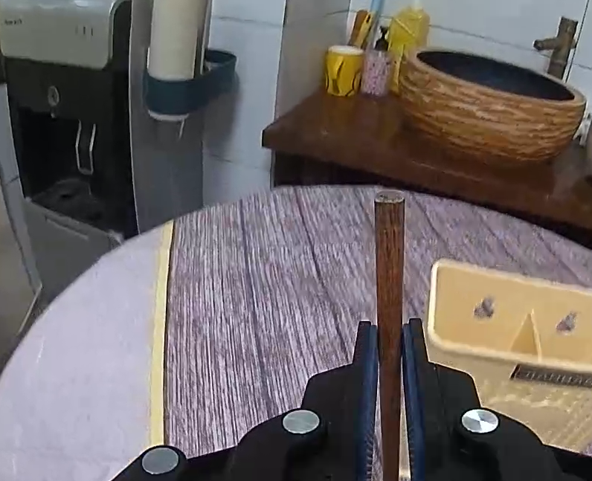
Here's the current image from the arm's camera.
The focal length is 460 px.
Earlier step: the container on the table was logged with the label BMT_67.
> Depth of the round table seen at <268, 299> from the viewer?
44.3 cm
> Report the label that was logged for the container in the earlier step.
BMT_67
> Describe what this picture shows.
A black gripper holds an upright brown stick over a round table beside a cream plastic container, with a water dispenser and a basin on a brown counter in the background.
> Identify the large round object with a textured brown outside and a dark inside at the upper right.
It is a wash basin sitting on a dark brown counter.
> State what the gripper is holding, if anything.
A brown wooden stick, like a chopstick
> From this vantage point, how far off is the spot at pixel <480, 456>?
6.7 cm
